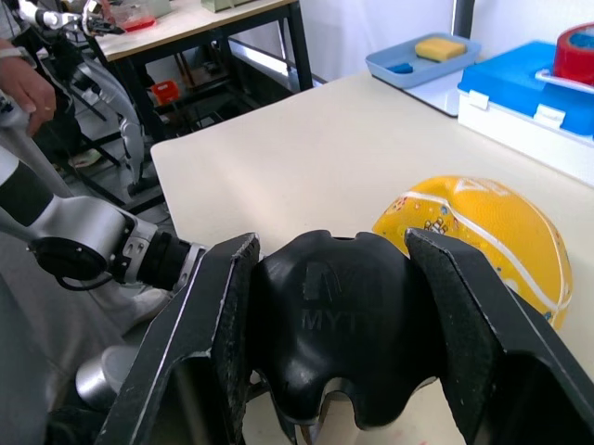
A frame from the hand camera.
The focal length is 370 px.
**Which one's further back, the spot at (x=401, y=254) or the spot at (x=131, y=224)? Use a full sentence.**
Between the spot at (x=401, y=254) and the spot at (x=131, y=224), the one lying at greater depth is the spot at (x=131, y=224).

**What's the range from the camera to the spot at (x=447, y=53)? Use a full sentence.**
The spot at (x=447, y=53) lies at roughly 795 mm from the camera.

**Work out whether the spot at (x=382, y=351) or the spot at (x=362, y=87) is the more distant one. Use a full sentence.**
Seen from the camera, of the spot at (x=382, y=351) and the spot at (x=362, y=87) the further one is the spot at (x=362, y=87).

